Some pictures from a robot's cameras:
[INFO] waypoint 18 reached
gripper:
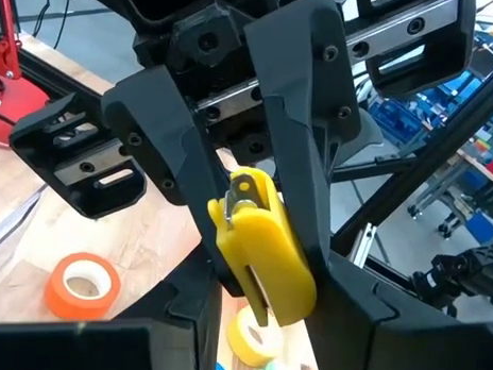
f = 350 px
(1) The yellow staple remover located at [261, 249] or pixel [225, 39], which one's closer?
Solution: yellow staple remover located at [261, 249]
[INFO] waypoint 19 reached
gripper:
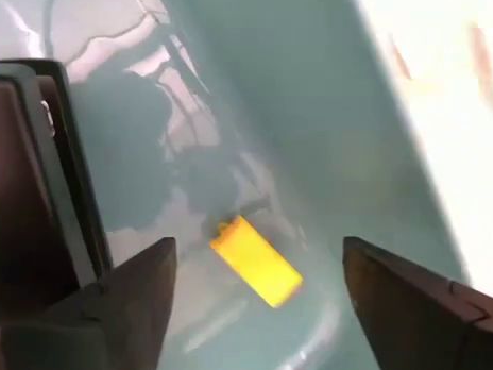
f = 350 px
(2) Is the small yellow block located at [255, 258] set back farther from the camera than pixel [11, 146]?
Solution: yes
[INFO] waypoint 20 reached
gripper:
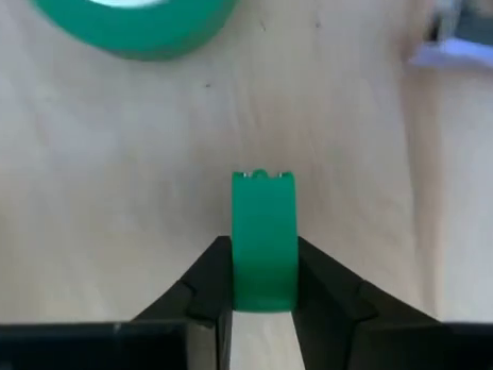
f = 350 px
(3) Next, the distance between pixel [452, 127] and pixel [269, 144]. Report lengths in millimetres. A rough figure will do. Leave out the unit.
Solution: 57
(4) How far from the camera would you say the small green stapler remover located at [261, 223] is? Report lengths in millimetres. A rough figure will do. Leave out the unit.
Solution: 85
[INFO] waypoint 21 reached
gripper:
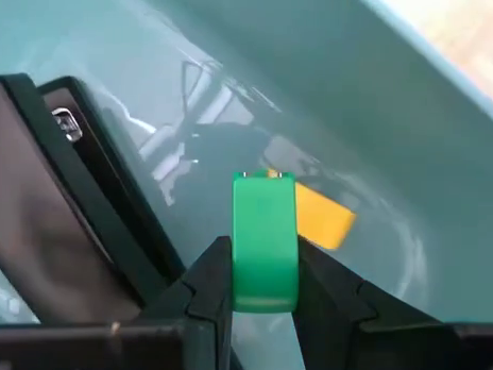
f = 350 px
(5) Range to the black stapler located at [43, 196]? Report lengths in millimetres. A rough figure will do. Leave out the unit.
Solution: 91
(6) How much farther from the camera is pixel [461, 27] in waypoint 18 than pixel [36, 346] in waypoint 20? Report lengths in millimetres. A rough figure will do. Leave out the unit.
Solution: 94
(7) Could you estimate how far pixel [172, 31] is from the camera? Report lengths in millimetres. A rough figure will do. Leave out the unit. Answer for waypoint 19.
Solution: 127
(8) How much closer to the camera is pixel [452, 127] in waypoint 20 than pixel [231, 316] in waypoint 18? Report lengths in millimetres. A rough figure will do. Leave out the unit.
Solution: 292
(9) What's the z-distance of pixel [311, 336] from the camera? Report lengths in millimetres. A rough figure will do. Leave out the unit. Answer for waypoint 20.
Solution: 80
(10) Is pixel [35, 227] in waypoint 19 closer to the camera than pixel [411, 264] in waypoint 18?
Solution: yes
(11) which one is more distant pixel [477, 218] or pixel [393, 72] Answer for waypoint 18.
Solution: pixel [477, 218]
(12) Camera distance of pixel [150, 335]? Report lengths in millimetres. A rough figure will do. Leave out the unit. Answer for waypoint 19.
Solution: 80
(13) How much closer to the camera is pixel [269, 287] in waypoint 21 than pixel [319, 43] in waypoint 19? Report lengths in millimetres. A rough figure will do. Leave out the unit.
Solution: 67
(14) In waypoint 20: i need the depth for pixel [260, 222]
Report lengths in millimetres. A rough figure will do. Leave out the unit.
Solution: 85
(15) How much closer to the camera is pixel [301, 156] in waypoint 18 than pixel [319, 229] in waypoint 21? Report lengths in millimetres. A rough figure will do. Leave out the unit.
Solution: 48
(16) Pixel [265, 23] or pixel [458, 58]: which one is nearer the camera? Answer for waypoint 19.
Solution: pixel [265, 23]
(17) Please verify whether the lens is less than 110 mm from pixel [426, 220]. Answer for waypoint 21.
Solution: no
